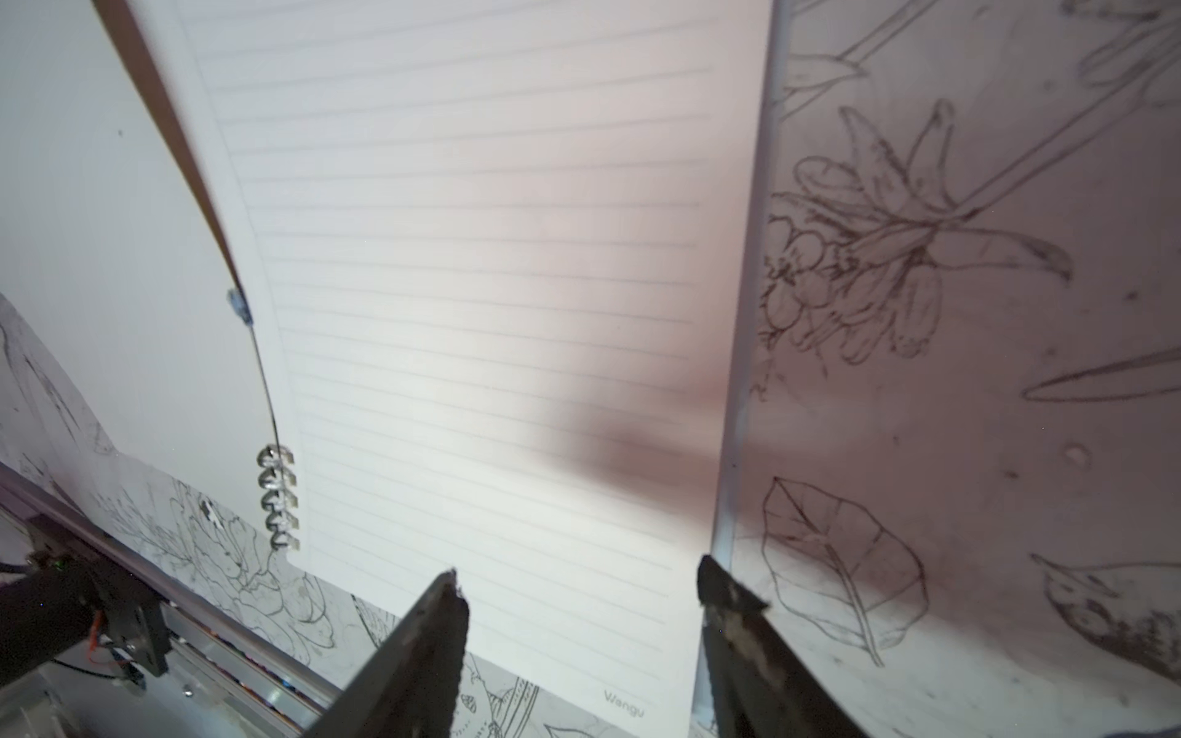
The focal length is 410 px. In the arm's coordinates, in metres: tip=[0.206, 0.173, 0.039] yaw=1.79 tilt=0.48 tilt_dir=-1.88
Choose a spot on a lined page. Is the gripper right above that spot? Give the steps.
Lined page: pixel (477, 173)
Where the gripper would land: (628, 518)
Offset right in the picture ~ -0.045 m
Offset up in the picture ~ 0.092 m
Picture right, in the arm's axes = (cos(yaw), sin(yaw)) = (cos(1.79), sin(1.79)) = (-0.217, 0.976)
Picture up, in the arm's axes = (-sin(yaw), cos(yaw)) = (-0.976, -0.217)
Move = offset right * picture right + offset up * picture up = -0.045 * (-0.217, 0.976) + 0.092 * (-0.976, -0.217) = (-0.080, -0.064) m
New position = tip + move = (0.206, 0.173) + (-0.080, -0.064) = (0.126, 0.109) m
Distance to move = sqrt((-0.080)**2 + (-0.064)**2) = 0.102 m
Lined up (within 0.02 m)? 0.102 >= 0.02, so no
